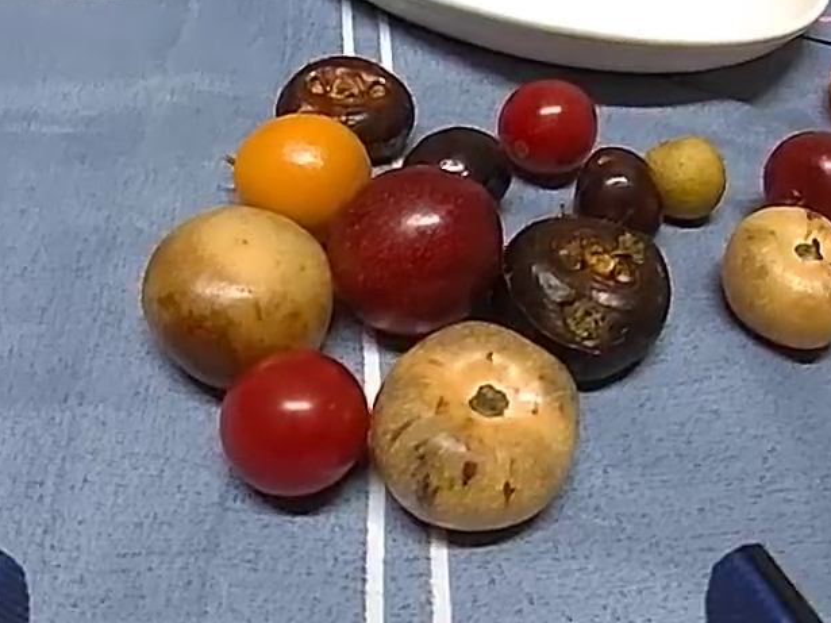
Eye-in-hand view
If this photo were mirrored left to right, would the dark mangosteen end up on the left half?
yes
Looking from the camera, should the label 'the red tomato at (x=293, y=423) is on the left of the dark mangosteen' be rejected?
no
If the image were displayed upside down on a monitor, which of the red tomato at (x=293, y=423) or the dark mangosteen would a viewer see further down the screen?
the dark mangosteen
